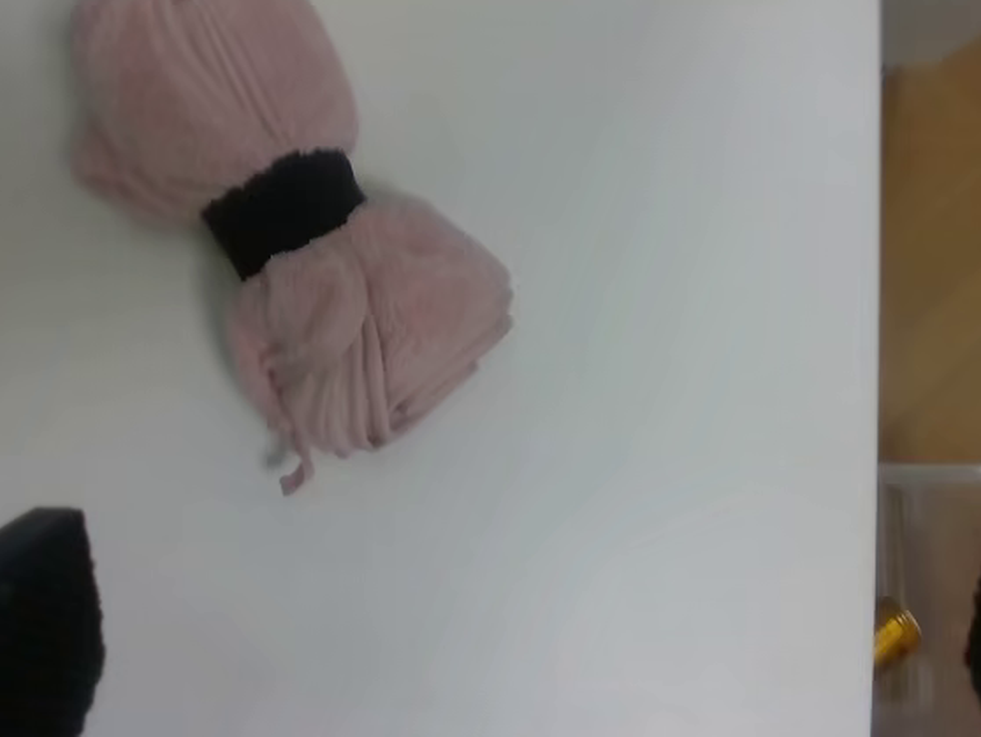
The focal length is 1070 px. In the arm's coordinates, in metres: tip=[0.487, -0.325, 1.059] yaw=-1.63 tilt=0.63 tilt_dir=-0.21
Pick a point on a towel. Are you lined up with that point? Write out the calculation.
Towel: pixel (292, 210)
Going straight down, the gripper lands at: (420, 570)
Offset right in the picture ≈ -0.049 m
Offset up in the picture ≈ 0.120 m
Picture right, in the arm's axes = (cos(yaw), sin(yaw)) = (cos(-1.63), sin(-1.63)) = (-0.059, -0.998)
Picture up, in the arm's axes = (-sin(yaw), cos(yaw)) = (0.998, -0.059)
Move = offset right × picture right + offset up × picture up = -0.049 × (-0.059, -0.998) + 0.120 × (0.998, -0.059) = (0.123, 0.042) m
Goal = tip + move = (0.487, -0.325) + (0.123, 0.042) = (0.610, -0.283) m
Distance to move = √(0.123² + 0.042²) = 0.130 m
Lined up (within 0.02 m)? 0.130 ≥ 0.02, so no
